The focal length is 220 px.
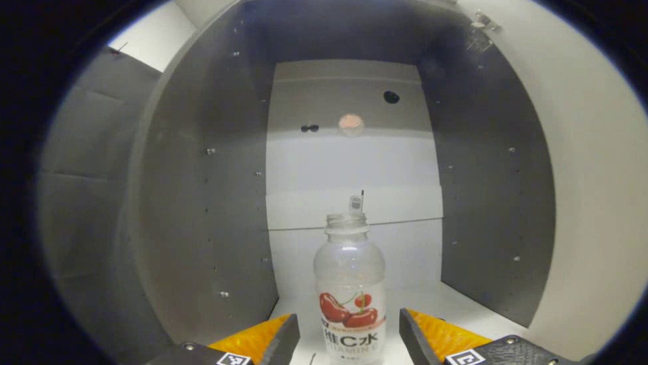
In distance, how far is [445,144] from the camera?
14.28 inches

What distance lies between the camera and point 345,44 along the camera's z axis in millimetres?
393

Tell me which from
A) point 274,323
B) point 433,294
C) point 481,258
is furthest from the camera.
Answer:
point 433,294

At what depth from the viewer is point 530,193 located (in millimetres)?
157

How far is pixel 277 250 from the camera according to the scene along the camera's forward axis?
1.229 ft

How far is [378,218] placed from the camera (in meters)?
0.382

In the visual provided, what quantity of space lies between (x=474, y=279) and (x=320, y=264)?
0.907 feet

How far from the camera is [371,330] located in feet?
0.481

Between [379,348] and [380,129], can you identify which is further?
[380,129]

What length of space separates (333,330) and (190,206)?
182mm

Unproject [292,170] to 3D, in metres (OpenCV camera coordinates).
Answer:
(-0.061, -0.027, 0.404)

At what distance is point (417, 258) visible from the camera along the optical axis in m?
0.365

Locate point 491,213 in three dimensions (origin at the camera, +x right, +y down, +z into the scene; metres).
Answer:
(0.239, 0.044, 0.232)

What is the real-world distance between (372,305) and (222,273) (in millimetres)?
158

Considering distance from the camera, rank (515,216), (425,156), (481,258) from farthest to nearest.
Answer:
(425,156)
(481,258)
(515,216)

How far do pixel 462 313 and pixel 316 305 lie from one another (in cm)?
24.7

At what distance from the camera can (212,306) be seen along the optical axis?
5.85 inches

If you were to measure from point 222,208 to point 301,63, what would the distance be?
450 millimetres

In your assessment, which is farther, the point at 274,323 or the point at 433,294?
the point at 433,294

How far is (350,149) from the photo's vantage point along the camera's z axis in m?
0.411

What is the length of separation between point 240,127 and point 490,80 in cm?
37.3

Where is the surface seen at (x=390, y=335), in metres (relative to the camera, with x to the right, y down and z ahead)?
(0.080, 0.223, 0.196)

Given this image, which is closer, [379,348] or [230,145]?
[379,348]
